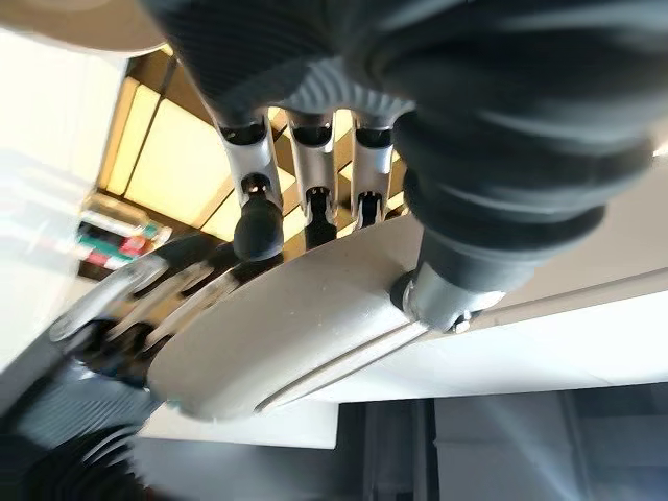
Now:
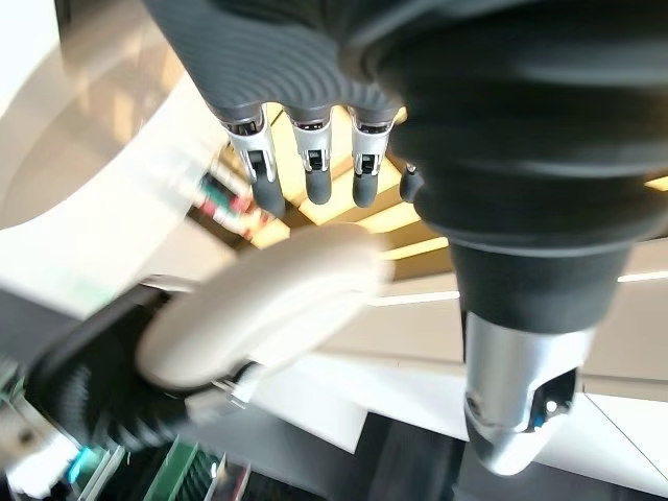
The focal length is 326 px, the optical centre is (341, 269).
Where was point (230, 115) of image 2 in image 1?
on the gripper
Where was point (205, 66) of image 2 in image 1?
on the gripper
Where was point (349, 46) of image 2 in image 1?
on the gripper
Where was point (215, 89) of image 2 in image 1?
on the gripper
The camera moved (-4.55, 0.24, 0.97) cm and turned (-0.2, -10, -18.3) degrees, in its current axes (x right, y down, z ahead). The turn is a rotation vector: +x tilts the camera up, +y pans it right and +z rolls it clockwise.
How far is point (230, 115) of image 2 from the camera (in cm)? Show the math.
Match in image 1: it moves with the camera, so can't triangulate
Estimated depth ≈ 10.7 cm
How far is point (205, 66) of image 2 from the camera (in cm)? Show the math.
Match in image 1: it moves with the camera, so can't triangulate
Estimated depth ≈ 8.2 cm
